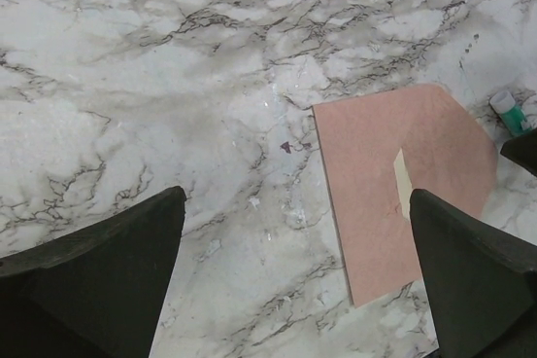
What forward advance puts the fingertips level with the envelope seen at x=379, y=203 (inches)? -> ~3.4 in
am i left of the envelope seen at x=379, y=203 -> yes
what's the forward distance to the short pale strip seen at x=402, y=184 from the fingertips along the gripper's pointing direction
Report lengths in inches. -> ~4.1 in
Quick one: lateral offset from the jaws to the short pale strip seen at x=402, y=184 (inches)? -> 3.2 in right
